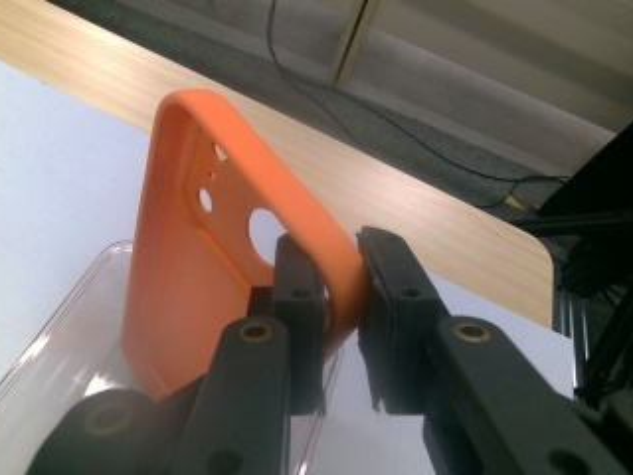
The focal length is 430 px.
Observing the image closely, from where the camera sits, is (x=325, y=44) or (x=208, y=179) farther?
(x=325, y=44)

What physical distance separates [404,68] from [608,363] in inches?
43.17

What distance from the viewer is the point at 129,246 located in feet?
0.549

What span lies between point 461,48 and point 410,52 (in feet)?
0.864

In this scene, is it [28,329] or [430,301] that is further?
[28,329]

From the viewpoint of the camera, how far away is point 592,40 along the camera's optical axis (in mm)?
1151

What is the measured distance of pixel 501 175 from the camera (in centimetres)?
152.7

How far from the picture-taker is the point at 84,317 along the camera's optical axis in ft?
0.546

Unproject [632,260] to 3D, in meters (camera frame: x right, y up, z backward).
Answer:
(0.808, -0.058, -1.130)

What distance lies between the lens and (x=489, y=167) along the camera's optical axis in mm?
1531

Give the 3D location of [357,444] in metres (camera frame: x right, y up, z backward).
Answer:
(0.020, -0.104, -0.217)

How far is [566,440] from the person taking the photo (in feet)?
0.160

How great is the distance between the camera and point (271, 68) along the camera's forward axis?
150.6 centimetres

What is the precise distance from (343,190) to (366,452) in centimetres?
19.1

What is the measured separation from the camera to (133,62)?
0.355m

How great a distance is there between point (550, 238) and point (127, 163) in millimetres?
1398

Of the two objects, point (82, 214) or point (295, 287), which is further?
point (82, 214)

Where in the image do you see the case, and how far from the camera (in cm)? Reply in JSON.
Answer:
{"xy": [206, 268], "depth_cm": 12.8}
